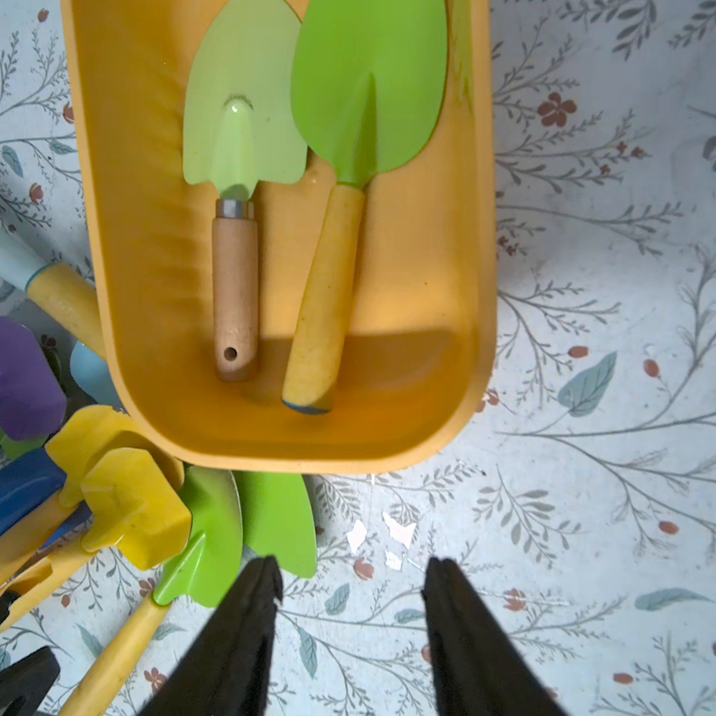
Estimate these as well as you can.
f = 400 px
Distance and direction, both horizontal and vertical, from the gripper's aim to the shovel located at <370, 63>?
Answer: 0.6 cm to the right, 11.6 cm up
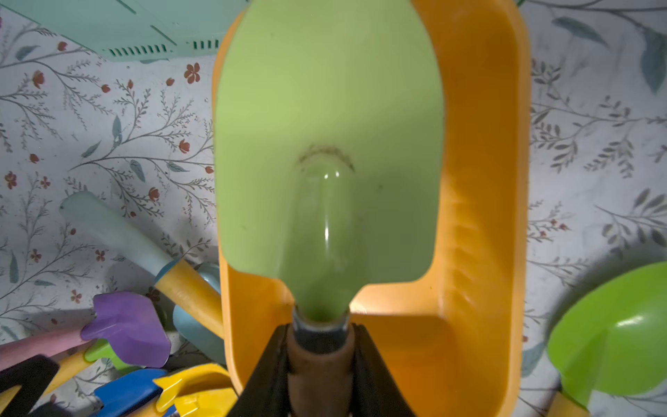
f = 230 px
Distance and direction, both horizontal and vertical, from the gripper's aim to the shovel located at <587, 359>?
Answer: 19.3 cm to the right, 8.4 cm down
